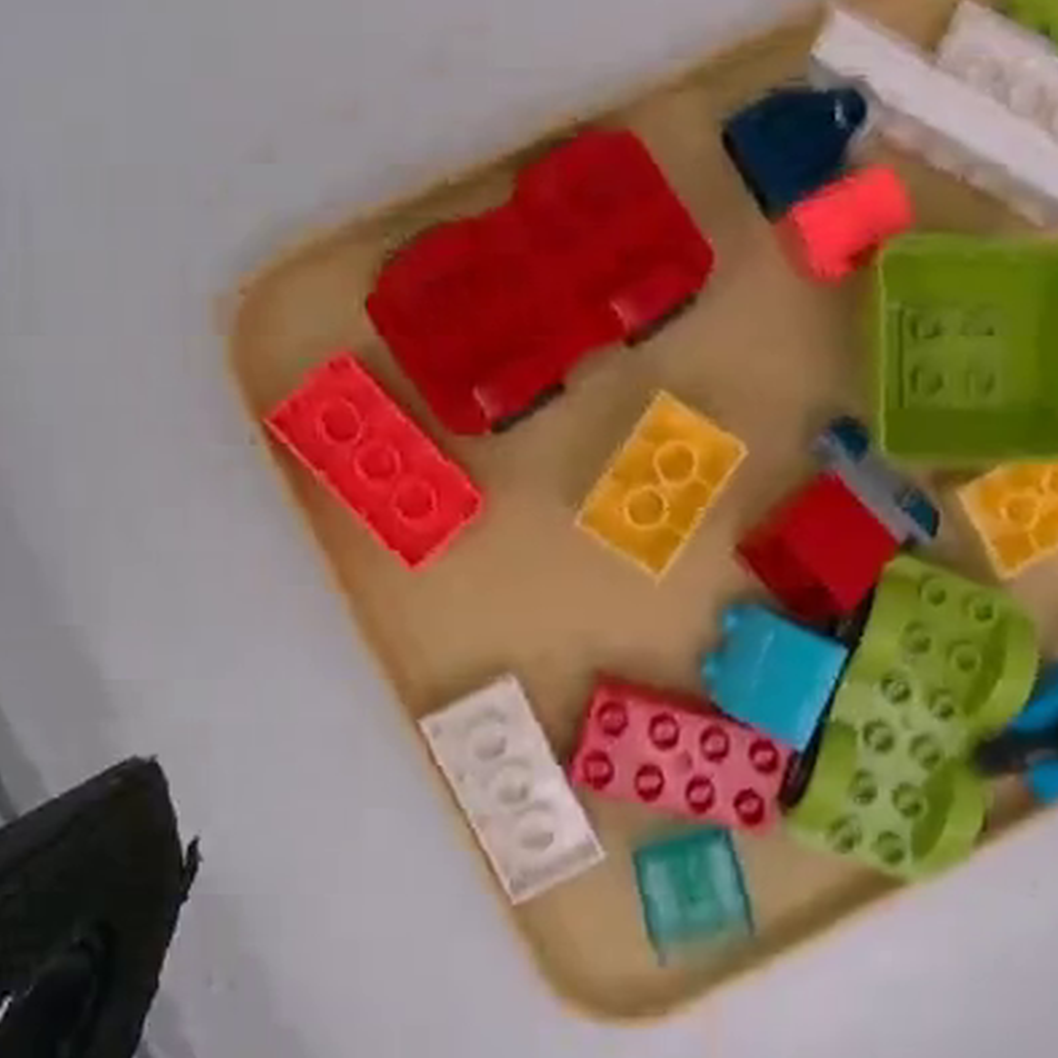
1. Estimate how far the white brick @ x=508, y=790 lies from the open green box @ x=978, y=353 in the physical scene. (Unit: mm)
Best guess: 196 millimetres.
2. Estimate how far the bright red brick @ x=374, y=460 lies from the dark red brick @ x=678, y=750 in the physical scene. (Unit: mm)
Best guess: 126 millimetres.
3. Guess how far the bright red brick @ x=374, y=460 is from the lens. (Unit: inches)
I'd estimate 12 inches.
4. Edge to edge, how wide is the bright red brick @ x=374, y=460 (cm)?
That'd be about 3 centimetres.
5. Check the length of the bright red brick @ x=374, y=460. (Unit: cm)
Around 6 centimetres, longest side.
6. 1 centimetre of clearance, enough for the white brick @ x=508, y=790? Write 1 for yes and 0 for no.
0
